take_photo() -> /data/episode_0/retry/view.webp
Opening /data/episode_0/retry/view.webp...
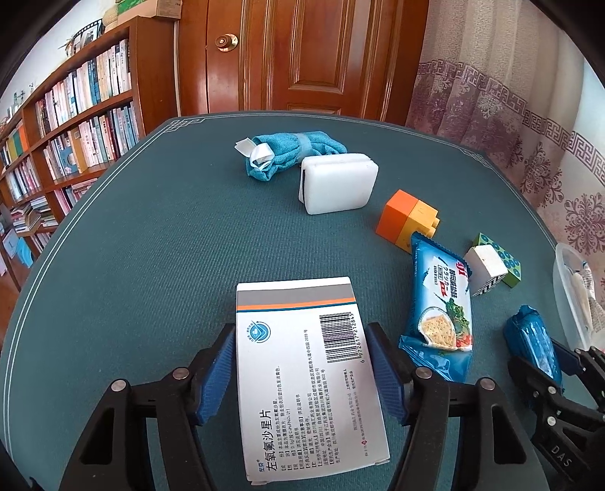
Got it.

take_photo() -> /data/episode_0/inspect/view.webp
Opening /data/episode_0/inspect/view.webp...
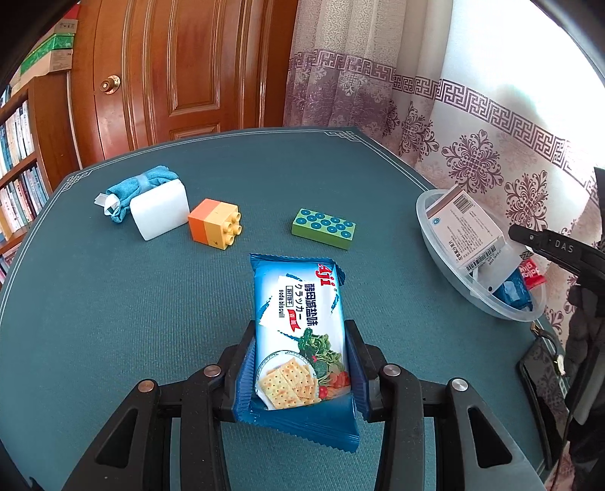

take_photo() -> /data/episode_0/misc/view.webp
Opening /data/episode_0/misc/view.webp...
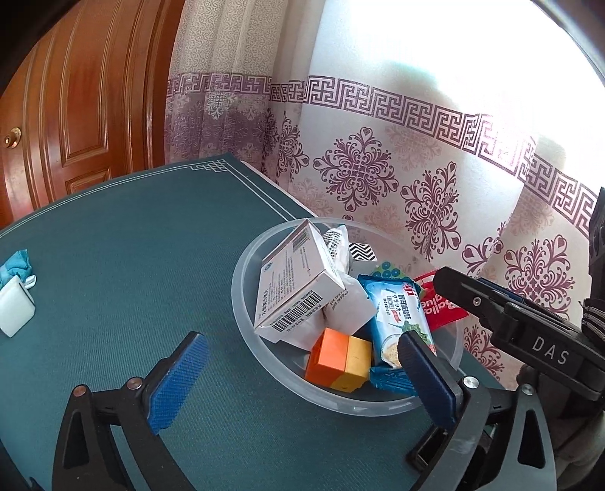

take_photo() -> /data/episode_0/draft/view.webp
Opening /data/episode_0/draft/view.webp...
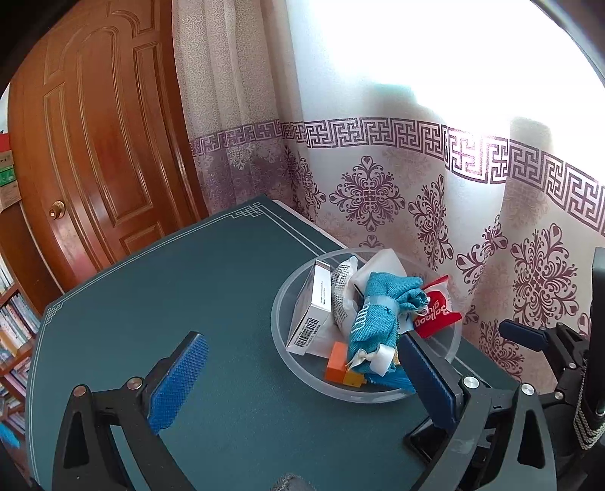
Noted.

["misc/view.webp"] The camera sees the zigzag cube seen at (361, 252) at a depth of 24.7 cm.
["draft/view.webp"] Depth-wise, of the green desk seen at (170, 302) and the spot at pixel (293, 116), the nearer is the green desk seen at (170, 302).
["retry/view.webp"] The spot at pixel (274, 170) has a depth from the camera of 20.6 cm.
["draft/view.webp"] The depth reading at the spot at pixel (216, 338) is 28.3 cm.
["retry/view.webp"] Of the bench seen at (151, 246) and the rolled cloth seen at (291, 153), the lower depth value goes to the bench.
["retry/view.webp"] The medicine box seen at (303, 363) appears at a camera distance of 9.9 cm.
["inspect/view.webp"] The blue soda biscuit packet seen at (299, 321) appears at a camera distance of 10.9 cm.
